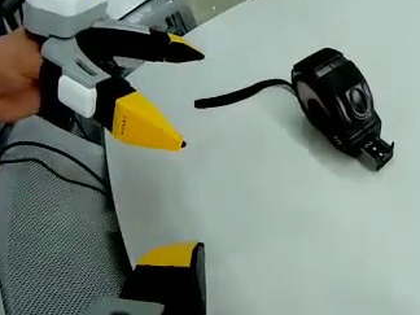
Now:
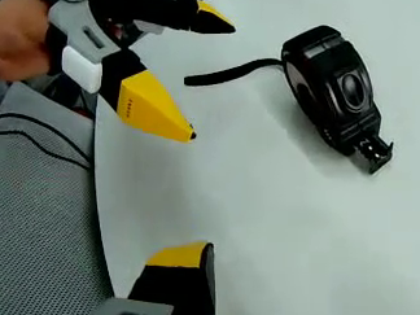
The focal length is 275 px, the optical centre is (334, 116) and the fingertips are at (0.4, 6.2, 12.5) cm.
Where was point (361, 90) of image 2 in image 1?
[365, 100]
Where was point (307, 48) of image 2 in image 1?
[318, 68]
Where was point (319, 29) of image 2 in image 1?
[324, 51]
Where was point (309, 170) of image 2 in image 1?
[319, 173]
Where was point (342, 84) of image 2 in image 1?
[350, 97]
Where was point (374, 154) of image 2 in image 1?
[378, 153]
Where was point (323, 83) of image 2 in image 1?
[333, 97]
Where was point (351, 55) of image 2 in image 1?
[354, 71]
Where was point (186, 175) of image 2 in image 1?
[203, 187]
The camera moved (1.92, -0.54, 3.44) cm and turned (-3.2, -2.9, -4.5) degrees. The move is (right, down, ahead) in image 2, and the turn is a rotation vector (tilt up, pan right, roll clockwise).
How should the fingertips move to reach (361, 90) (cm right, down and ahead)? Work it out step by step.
Match in image 1: (365, 100)
Lens distortion: small
With the camera's turn undone = (365, 100) rotated by (3.2, 2.9, 4.5) degrees = (381, 87)
Parallax in x = 381 − 361 = 20 px
Pixels from centre = 381 − 334 = 47 px
Depth = (focal length × move right − pixels from centre × move ahead) / parallax = (275 × 1.92 − 47 × 3.44) / 20 = (528 − 161.68) / 20 = 366.32 / 20 = 18.3 cm
Right of the camera = (x − centre x) × depth / focal length = (361 − 334) × 18.3 / 275 = 1.8 cm
Down from the camera = (y − centre y) × depth / focal length = (90 − 116) × 18.3 / 275 = -1.7 cm
Offset = (right, down, depth) − fingertips = (1.8, -1.7, 18.3) − (0.4, 6.2, 12.5) = (1.4, -7.9, 5.8) cm
Between the fingers? no
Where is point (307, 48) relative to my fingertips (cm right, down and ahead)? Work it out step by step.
Match in image 1: (318, 68)
Lens distortion: small
With the camera's turn undone = (318, 68) rotated by (3.2, 2.9, 4.5) degrees = (336, 52)
Parallax in x = 336 − 307 = 29 px
Pixels from centre = 336 − 334 = 2 px
Depth = (focal length × move right − pixels from centre × move ahead) / parallax = (275 × 1.92 − 2 × 3.44) / 29 = (528 − 6.88) / 29 = 521.12 / 29 = 18.0 cm
Right of the camera ≈ -1.8 cm
Down from the camera ≈ -4.6 cm
Offset = (right, down, depth) − fingertips = (-1.8, -4.6, 18.0) − (0.4, 6.2, 12.5) = (-2.2, -10.8, 5.5) cm
Between the fingers? no
